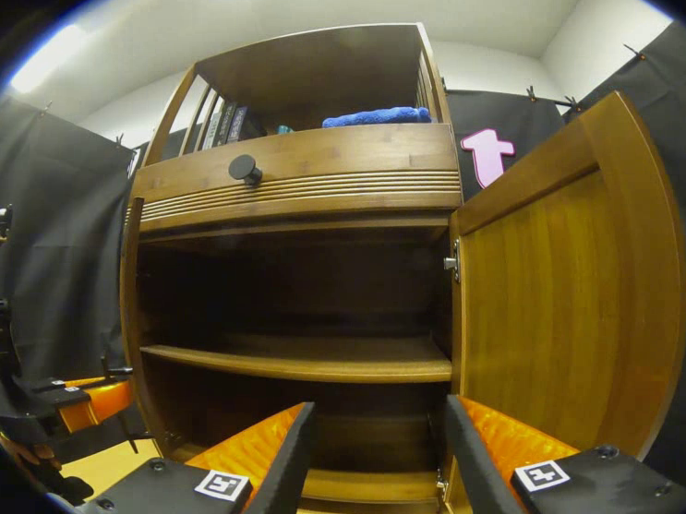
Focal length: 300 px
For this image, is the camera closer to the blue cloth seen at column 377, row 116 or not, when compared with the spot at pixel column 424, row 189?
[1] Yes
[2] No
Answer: 2
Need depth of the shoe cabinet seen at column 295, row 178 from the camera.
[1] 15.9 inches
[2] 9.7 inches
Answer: 1
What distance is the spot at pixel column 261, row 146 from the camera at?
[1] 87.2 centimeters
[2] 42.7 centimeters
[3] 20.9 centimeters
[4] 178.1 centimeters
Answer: 2
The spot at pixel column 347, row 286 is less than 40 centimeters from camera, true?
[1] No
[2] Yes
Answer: 1
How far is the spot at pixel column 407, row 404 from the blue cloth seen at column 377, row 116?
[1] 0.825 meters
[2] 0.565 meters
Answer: 1
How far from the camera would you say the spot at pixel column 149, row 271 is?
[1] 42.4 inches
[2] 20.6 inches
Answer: 2
